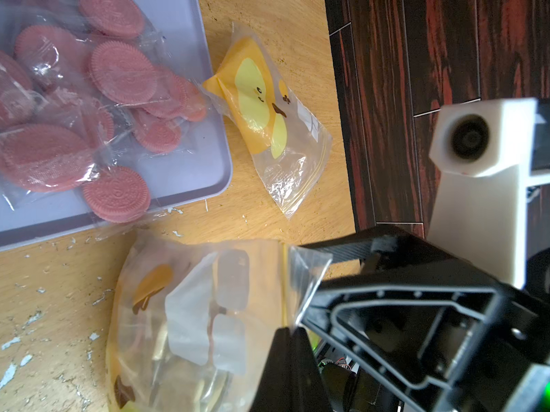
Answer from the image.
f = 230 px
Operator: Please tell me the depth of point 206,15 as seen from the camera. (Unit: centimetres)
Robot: 28.6 cm
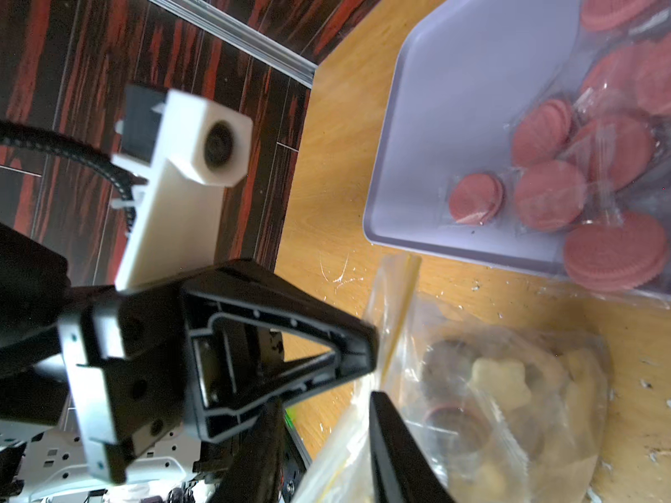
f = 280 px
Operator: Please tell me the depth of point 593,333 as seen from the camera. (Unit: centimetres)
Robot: 18.4 cm
